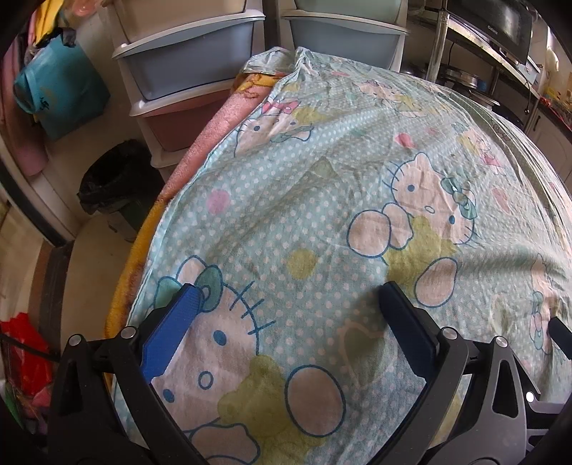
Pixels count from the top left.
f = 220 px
**What's the distance from my viewpoint to the point at (192, 388)?**
Looks like 7.9 cm.

**Less than 10 cm between the lens and the point at (321, 114)? (Y/N)**
N.

**what depth is the point at (139, 195) at**
About 64.0 cm from the camera.

**Quick sanity check: the point at (438, 92) more than 70 cm out from the camera? (Y/N)**
N.

**Estimate the distance between the camera and the point at (234, 342).**
Its depth is about 9.3 cm.

**Tell me how far into the scene the point at (272, 89) sits, measured from the camera.**
The camera is 24.4 cm from the point at (272, 89).

**Could you tell me how far apart the point at (234, 342) and the point at (272, 89) really are?**
27.6 cm

**How far does the camera sit from the point at (439, 103)?**
About 25.8 cm.

